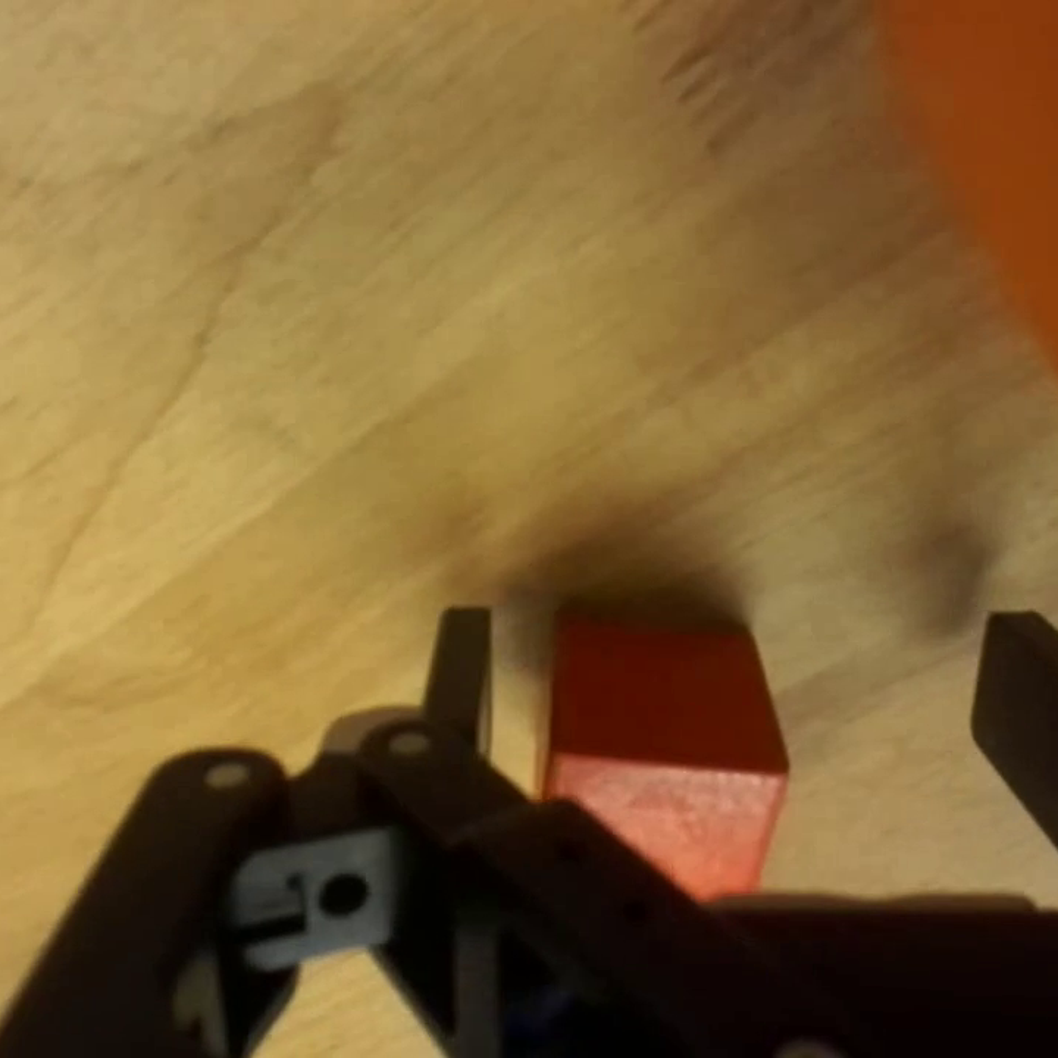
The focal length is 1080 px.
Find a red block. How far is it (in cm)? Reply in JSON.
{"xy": [670, 742], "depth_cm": 14.8}
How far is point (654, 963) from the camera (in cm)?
7.9
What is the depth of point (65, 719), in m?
0.186
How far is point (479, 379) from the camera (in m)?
0.153
